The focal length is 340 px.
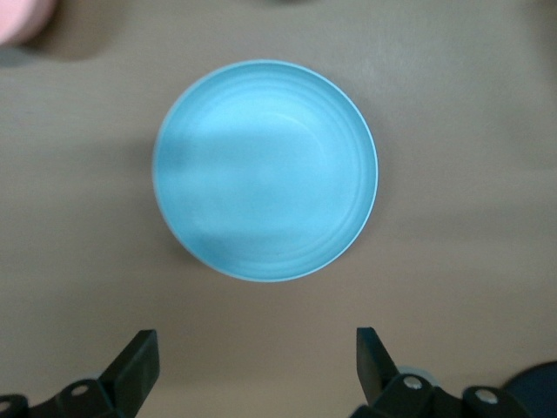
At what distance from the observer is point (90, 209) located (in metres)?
0.338

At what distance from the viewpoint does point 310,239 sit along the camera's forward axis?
0.336 meters

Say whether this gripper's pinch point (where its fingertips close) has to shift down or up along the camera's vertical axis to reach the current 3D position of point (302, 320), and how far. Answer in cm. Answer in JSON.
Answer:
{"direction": "down", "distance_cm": 6.1}

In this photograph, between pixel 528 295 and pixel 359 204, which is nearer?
pixel 359 204

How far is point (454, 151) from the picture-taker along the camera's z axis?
1.020 ft

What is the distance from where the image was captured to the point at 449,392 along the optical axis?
392 mm

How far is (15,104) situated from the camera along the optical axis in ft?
1.015

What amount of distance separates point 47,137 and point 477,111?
1.310 ft

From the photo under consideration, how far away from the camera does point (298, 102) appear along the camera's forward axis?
29.9 centimetres

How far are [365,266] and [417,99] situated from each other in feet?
0.549

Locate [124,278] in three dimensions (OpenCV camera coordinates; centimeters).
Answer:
(-16.7, 7.3, 36.0)

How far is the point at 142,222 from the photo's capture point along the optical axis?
34.1 cm

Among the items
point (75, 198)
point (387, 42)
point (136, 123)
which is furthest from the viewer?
point (75, 198)

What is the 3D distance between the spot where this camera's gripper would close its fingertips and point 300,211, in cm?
17.8

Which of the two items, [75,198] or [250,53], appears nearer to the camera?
[250,53]

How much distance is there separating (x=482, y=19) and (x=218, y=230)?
0.975ft

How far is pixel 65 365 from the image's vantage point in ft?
1.296

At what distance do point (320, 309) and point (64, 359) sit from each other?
306 mm

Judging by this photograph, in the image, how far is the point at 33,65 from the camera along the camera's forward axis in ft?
0.980

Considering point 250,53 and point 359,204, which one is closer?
point 250,53

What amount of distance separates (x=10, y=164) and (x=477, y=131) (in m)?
0.445

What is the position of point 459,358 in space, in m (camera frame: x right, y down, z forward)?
(0.202, 0.167, 0.377)

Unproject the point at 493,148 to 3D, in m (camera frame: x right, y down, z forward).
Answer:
(0.197, -0.057, 0.309)

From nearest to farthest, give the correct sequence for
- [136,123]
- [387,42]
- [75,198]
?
[387,42]
[136,123]
[75,198]

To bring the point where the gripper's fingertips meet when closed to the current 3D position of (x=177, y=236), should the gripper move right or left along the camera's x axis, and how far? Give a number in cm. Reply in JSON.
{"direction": "left", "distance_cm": 9.1}

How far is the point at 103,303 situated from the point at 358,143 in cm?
31.9

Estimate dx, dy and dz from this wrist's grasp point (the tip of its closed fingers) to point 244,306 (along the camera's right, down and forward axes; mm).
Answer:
(-29, 44, 202)
